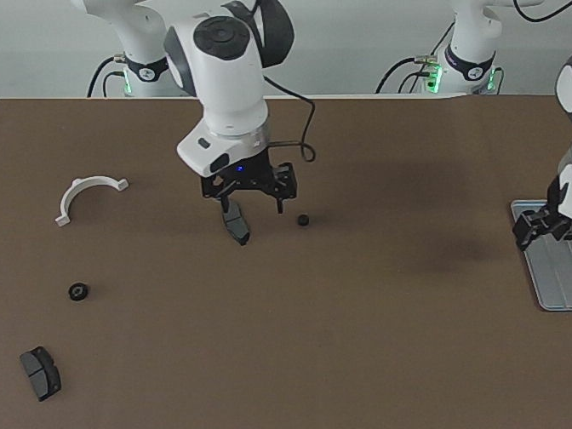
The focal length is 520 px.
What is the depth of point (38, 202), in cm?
105.2
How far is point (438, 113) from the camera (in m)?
1.222
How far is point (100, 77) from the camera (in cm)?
142.1
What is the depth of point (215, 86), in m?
0.633
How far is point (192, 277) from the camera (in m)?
0.961
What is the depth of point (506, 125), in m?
1.194
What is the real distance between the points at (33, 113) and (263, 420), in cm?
87.4
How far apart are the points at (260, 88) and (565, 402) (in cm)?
68.8
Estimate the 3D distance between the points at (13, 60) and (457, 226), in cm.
171.7
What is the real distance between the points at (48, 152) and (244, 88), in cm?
69.1
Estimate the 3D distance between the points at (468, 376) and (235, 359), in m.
0.388
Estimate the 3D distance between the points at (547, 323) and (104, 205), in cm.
86.8
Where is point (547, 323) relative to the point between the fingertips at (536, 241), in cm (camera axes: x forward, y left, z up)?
4.1, -3.7, -14.7
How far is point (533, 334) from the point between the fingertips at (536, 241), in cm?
16.5
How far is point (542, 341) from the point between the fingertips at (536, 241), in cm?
17.7
